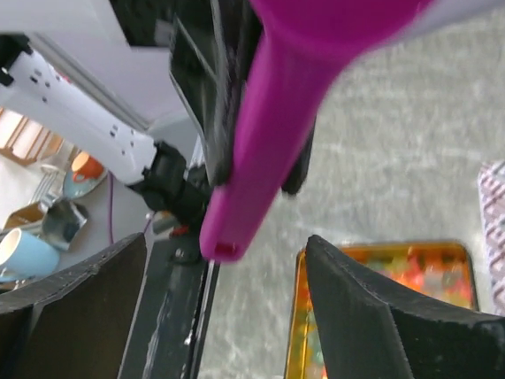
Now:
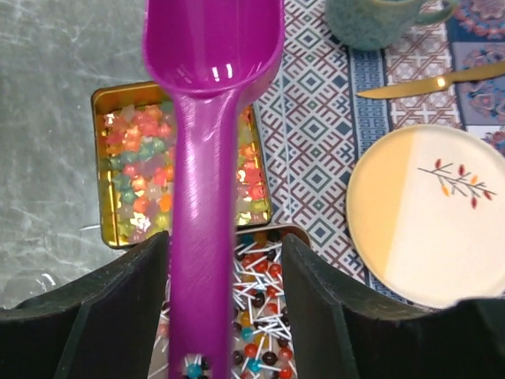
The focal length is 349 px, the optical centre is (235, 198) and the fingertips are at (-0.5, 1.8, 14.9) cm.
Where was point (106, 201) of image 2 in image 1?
[297, 355]
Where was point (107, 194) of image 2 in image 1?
[300, 348]
